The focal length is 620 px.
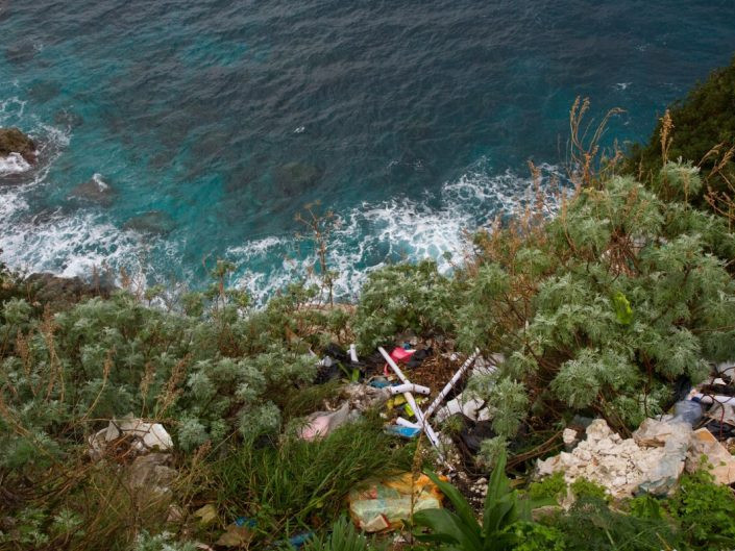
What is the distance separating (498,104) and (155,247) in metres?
10.7

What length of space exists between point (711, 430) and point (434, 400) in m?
2.30

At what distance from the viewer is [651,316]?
5123mm

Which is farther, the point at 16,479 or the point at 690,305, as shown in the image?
the point at 690,305

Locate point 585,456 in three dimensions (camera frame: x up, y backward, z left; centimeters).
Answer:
(-135, -463, -162)

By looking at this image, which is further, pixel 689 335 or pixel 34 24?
pixel 34 24

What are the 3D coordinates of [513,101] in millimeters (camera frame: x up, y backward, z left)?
(5236, -18683, -4388)

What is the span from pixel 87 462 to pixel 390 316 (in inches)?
141

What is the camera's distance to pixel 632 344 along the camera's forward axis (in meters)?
4.98

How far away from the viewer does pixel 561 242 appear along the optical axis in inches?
227

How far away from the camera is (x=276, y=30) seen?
22.6m

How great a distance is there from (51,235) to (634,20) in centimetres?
1965

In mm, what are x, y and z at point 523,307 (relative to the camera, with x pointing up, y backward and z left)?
(-310, -5954, -1498)

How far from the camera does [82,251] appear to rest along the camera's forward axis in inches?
602

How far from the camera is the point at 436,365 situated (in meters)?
6.55

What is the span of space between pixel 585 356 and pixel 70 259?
13.7 meters

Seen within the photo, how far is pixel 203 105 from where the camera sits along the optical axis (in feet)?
64.2

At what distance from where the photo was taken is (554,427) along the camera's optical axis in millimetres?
5259

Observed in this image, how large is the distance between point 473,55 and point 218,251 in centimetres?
1119

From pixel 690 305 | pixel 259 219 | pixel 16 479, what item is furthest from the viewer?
pixel 259 219

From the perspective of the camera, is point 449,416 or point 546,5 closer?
point 449,416

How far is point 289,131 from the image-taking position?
60.6ft

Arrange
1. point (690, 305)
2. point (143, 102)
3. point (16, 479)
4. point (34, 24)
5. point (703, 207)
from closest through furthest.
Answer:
point (16, 479) < point (690, 305) < point (703, 207) < point (143, 102) < point (34, 24)
